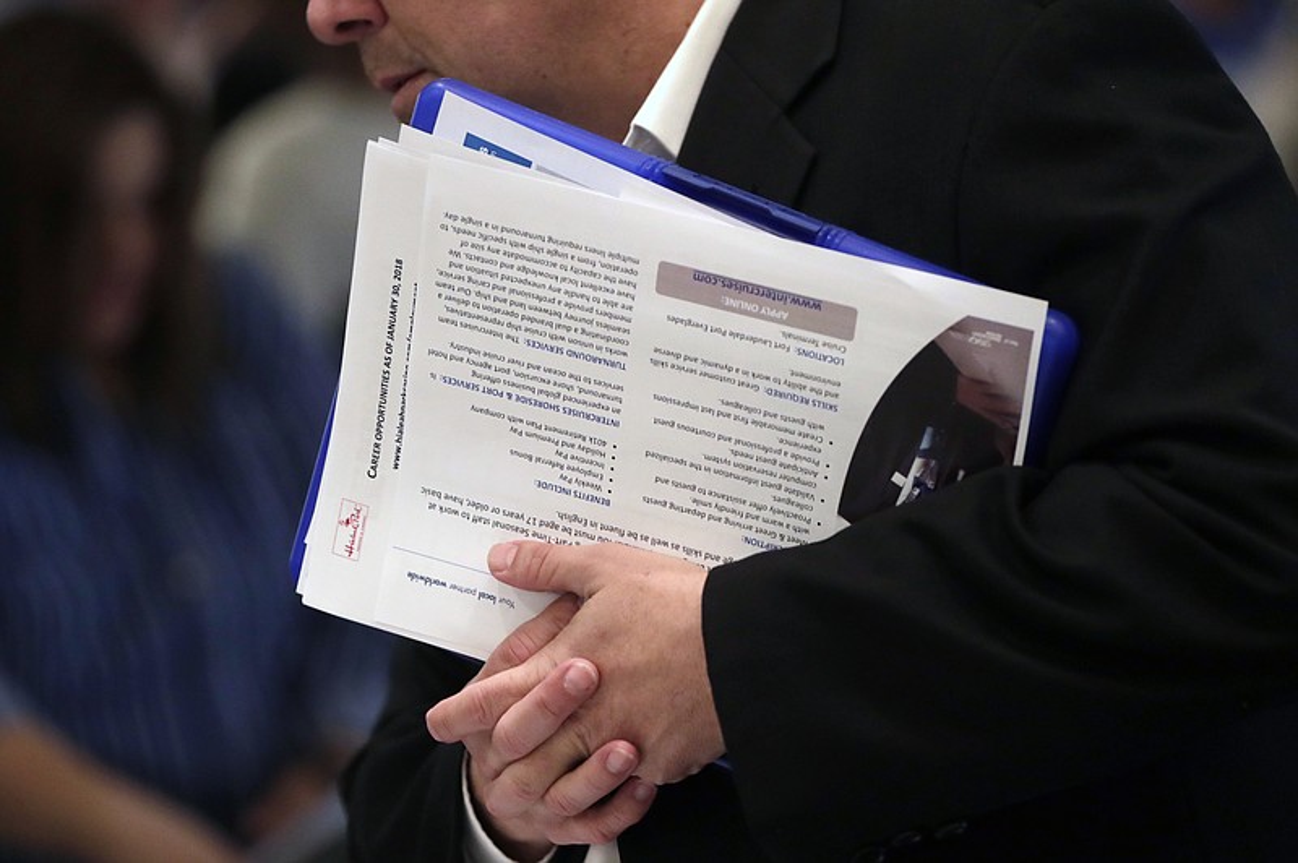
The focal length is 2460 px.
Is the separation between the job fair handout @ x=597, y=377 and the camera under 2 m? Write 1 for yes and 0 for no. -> 1
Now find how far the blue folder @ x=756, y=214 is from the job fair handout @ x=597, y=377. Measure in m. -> Somewhere around 0.090 m.
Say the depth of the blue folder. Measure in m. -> It's about 0.977 m away.
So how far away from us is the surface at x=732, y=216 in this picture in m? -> The depth is 0.977 m.
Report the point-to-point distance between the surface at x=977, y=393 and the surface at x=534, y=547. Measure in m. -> I get 0.188 m.
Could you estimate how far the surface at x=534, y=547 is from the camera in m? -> 0.988 m.
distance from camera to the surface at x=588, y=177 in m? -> Maybe 0.993 m.
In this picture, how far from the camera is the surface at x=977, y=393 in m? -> It's about 0.947 m away.
